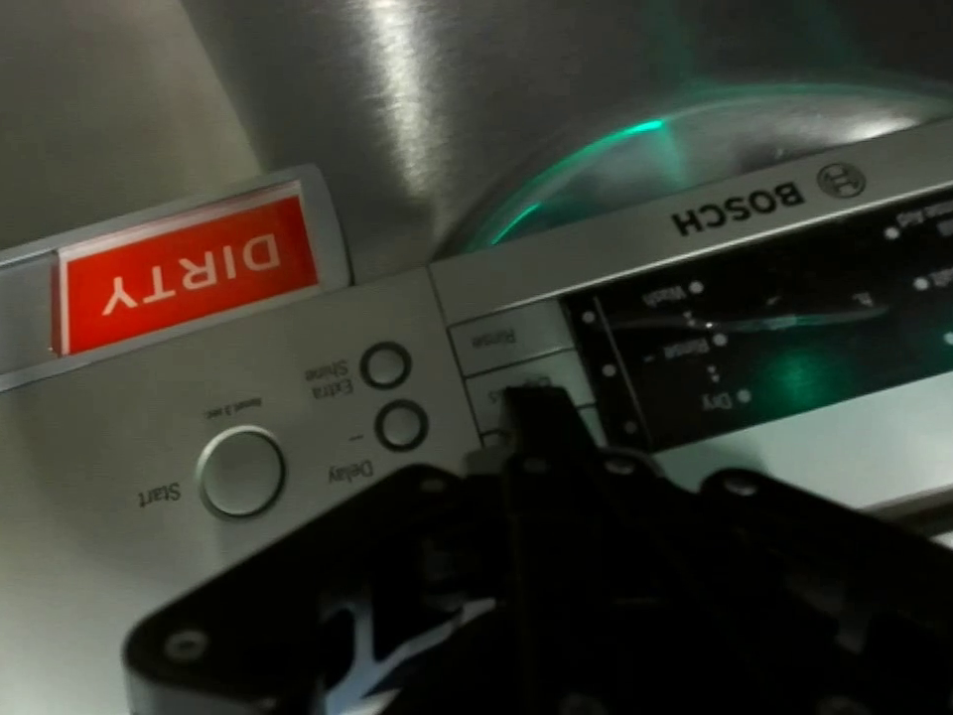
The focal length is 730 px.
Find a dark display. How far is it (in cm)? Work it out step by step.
Pixel: (816, 316)
Opposite edges: (789, 234), (835, 402)
Size in pixels = √((835 − 789)² + (402 − 234)²) = 174 px
Physical size ≈ 4.4 cm
Distance from the camera = focal length × physical size / size in pixels = 730 × 4.4 / 174 = 18.5 cm
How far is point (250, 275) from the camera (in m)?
0.214
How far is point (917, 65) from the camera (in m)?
0.227
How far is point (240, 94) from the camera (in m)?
0.259
